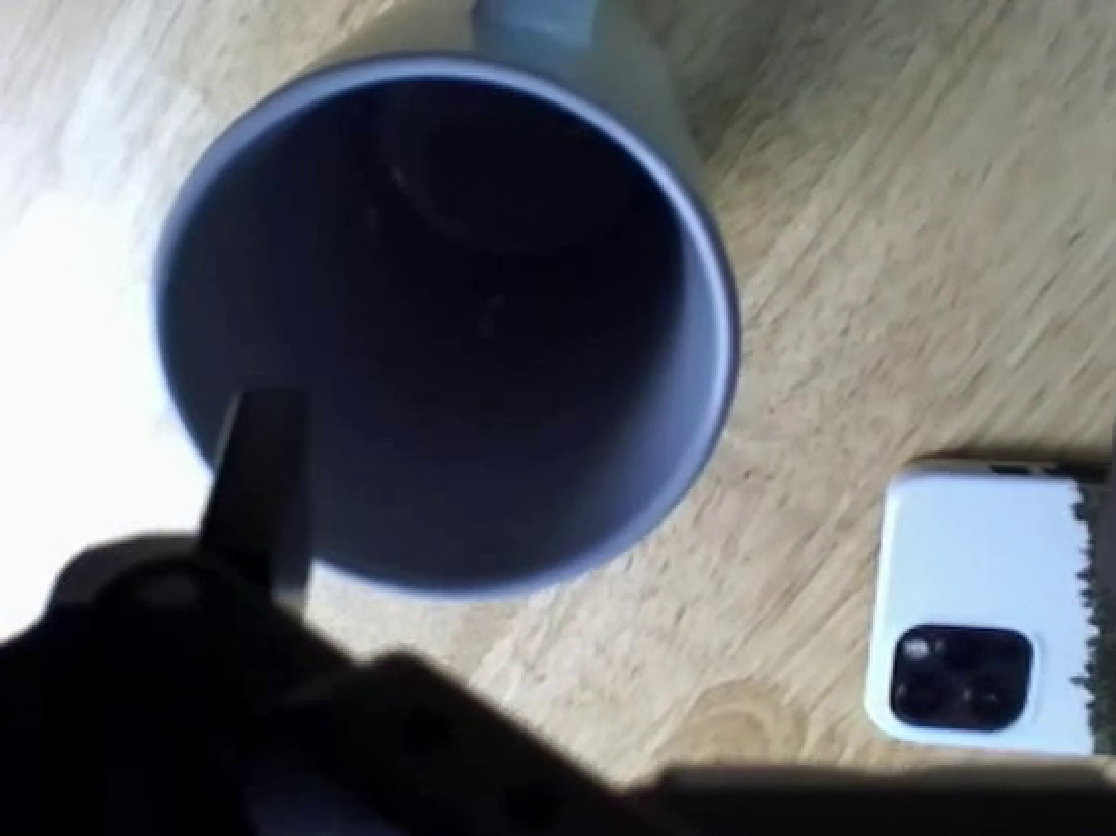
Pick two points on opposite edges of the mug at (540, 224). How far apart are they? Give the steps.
Physical size ~ 7.1 cm
Endpoints: (346, 53), (733, 393)
Size in the image = sqrt((733 - 346)**2 + (393 - 53)**2) = 515 px
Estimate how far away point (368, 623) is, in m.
0.385
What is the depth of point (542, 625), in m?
0.377
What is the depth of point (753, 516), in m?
0.358
